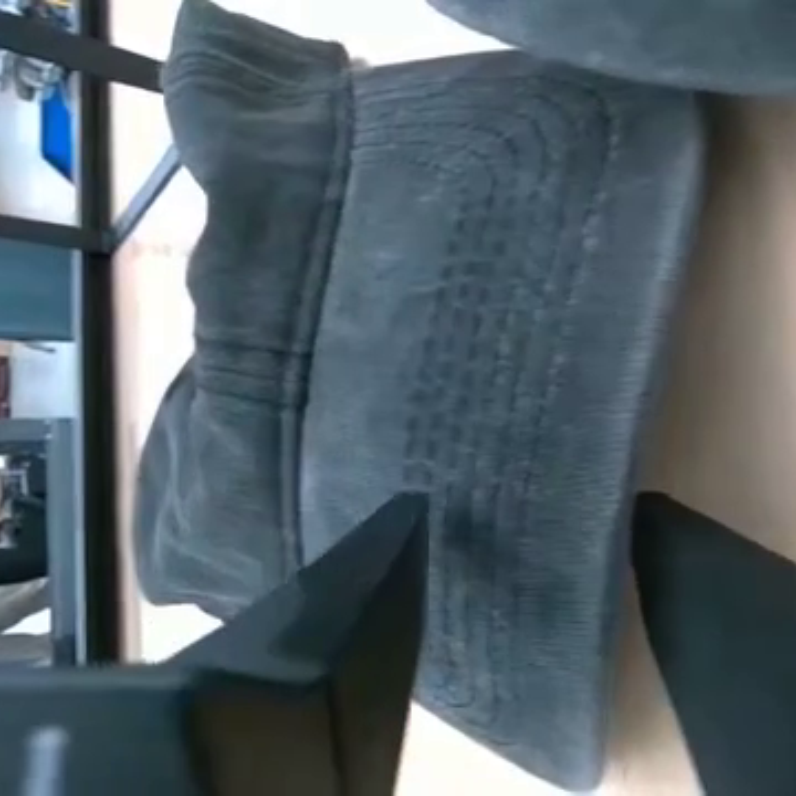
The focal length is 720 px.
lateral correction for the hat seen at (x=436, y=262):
left
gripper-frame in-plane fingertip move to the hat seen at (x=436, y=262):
left 16mm; up 37mm
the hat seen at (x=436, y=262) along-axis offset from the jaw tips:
26mm
